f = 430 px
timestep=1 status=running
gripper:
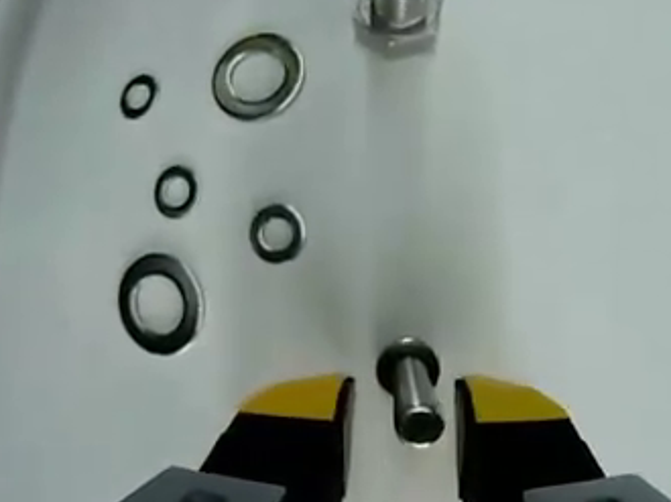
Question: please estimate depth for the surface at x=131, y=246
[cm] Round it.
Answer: 15 centimeters

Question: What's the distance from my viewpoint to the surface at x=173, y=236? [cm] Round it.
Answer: 15 centimeters

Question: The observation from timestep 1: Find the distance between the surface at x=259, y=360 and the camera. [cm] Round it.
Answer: 14 centimeters

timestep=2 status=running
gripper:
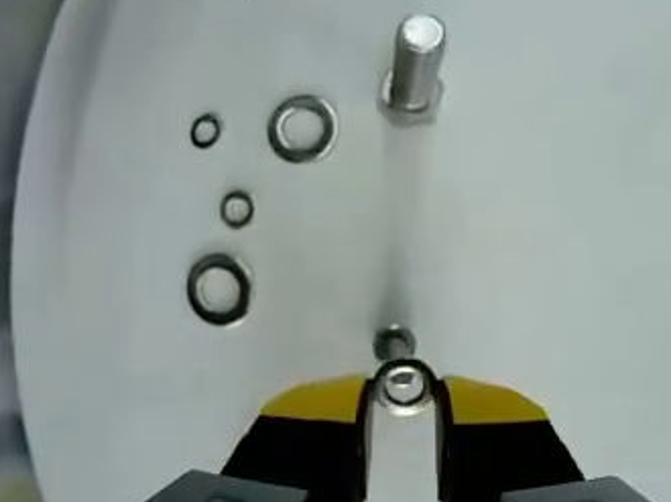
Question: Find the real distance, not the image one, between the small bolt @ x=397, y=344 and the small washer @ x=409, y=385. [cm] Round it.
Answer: 7 centimeters

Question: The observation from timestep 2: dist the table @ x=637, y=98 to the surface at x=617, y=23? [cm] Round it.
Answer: 5 centimeters

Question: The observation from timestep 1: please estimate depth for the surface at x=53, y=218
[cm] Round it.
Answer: 15 centimeters

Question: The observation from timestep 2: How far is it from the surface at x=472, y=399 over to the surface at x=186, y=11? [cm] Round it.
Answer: 25 centimeters

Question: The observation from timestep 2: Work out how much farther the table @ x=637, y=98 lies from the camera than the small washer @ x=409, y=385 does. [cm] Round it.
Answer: 6 centimeters

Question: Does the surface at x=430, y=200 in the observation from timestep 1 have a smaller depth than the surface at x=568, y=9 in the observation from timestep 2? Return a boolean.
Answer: true

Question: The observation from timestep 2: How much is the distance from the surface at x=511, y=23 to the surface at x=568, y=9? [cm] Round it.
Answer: 4 centimeters

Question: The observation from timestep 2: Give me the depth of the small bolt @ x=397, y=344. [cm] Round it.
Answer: 20 centimeters

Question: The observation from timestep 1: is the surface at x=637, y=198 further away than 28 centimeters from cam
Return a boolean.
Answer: false

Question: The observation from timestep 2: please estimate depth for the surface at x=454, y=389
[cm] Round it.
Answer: 10 centimeters

